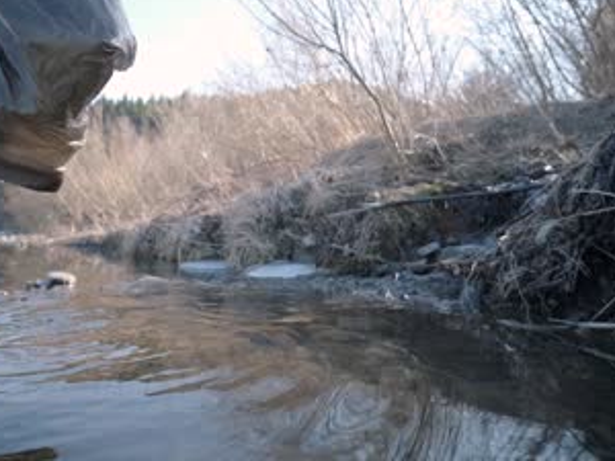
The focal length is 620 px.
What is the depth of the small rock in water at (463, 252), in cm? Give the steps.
Edges: (439, 256), (494, 248)
True span ≈ 30.6 cm
Span in the image = √((494 − 439)² + (256 − 248)²) = 56 px
Distance = focal length × true span ÷ span in the image = 620 × 30.6 ÷ 56 = 338.8 cm
